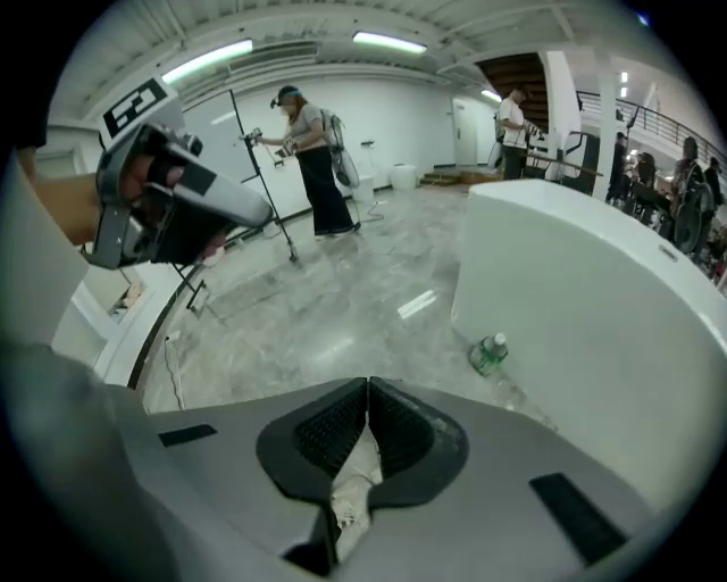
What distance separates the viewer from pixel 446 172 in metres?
3.32

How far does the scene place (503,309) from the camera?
0.45 m

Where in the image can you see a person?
(314,158)

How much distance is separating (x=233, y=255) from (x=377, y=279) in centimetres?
265.0

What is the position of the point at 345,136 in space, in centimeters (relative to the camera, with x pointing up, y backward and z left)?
(302.0, -259.7, 38.2)

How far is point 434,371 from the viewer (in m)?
0.62

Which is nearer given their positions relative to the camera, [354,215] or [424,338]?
[424,338]

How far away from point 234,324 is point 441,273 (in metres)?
1.47

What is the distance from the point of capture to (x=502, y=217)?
33.9 cm

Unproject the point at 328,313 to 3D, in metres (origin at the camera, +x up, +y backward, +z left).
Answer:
(-0.103, -0.971, 0.212)

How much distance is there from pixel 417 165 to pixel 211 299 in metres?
4.75

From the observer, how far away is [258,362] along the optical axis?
794mm

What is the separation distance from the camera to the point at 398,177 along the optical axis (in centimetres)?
311.9

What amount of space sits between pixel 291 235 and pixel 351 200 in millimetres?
1548

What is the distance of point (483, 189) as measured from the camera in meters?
0.39

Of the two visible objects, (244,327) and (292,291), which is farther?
(292,291)

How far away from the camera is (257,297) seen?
127.2cm

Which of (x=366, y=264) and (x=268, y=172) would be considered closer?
(x=366, y=264)
